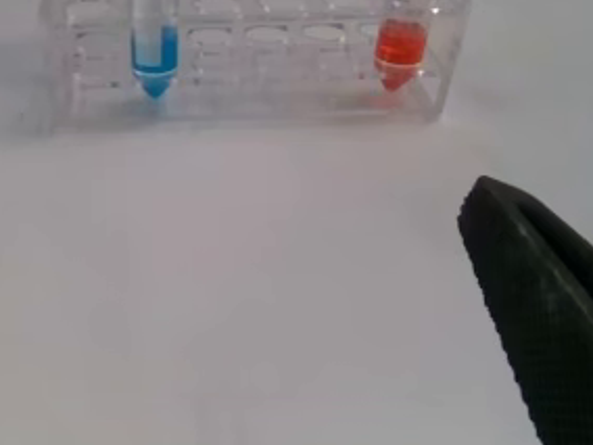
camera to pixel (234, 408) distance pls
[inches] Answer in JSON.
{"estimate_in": 10.4}

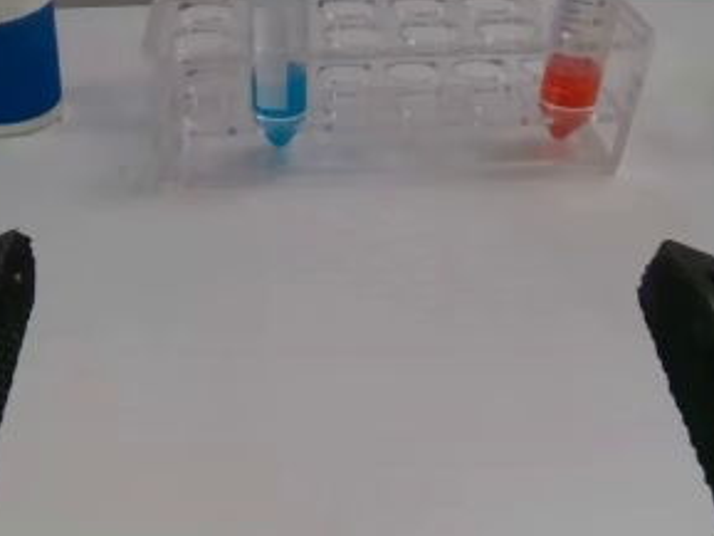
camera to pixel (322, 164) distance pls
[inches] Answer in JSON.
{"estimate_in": 16.5}

